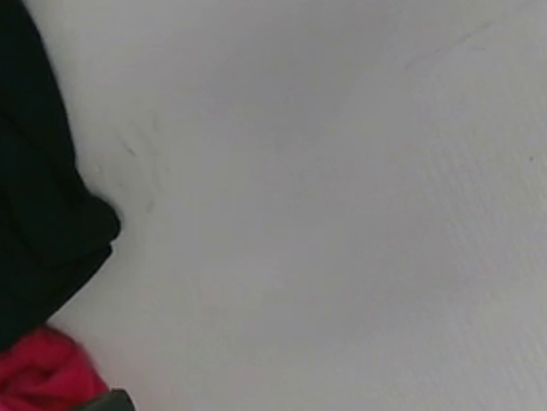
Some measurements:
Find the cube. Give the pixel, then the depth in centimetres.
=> I can't see the cube here.
Say the depth of the surface at (296,29). Use centimetres. Tell me briefly.
=> Somewhere near 33.8 cm.
How do the worktop seen at (509,133) and the surface at (317,356) compare, which is closer to the camera? Tell me briefly.
=> The nearer one is the worktop seen at (509,133).
